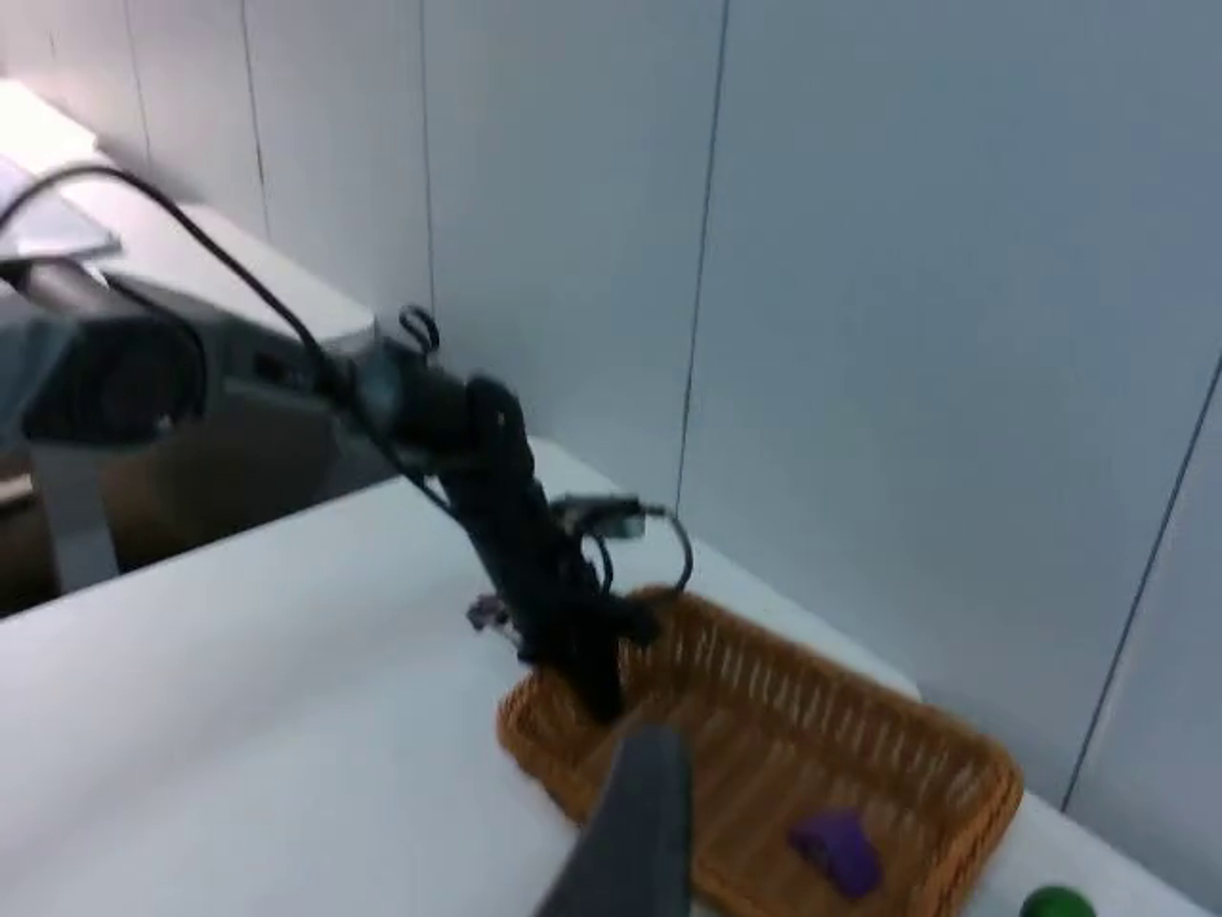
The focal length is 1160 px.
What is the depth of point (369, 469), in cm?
152.3
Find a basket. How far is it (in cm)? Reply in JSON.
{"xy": [917, 767], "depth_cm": 77.7}
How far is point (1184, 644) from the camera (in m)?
0.738
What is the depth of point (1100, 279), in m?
0.703
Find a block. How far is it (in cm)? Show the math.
Position in the image: (835, 849)
Edges: (821, 872), (861, 832)
Apparent span = sqrt((861 - 821)**2 + (872 - 832)**2) = 57 px
True span ~ 3.6 cm
Depth = focal length * true span / apparent span = 1160 * 3.6 / 57 = 73.3 cm
